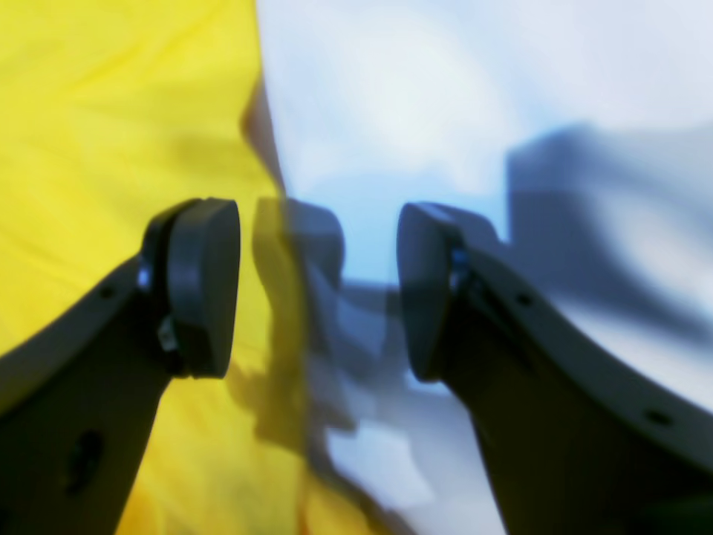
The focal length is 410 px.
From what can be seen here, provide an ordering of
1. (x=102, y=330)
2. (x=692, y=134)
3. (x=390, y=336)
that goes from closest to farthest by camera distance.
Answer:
1. (x=102, y=330)
2. (x=692, y=134)
3. (x=390, y=336)

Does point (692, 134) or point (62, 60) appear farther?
point (62, 60)

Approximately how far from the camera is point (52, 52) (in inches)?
5.76

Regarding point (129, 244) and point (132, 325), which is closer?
point (132, 325)

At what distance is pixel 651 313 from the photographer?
111mm

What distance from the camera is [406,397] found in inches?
5.57

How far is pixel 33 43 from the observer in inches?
5.82

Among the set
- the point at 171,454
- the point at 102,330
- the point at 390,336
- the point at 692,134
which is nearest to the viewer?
the point at 102,330

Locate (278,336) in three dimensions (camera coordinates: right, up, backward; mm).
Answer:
(-30, -26, -152)

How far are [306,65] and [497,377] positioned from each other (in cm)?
9.9

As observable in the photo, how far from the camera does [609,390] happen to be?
0.192 ft

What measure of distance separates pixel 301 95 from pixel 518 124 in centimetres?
6.2

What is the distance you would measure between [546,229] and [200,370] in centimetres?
9.4

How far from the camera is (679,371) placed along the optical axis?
113 millimetres

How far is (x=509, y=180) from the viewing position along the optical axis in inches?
4.43

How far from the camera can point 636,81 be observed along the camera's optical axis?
10.0 cm

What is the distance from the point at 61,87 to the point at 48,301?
97 millimetres

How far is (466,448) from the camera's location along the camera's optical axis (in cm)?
13.9

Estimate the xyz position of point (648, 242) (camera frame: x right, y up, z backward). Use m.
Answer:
(0.071, 0.006, -0.107)

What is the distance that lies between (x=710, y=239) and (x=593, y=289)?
0.03 m

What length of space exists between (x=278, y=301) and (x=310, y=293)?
0.046 feet

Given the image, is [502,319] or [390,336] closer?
[502,319]

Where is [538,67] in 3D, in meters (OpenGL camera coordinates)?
(0.044, 0.049, -0.104)
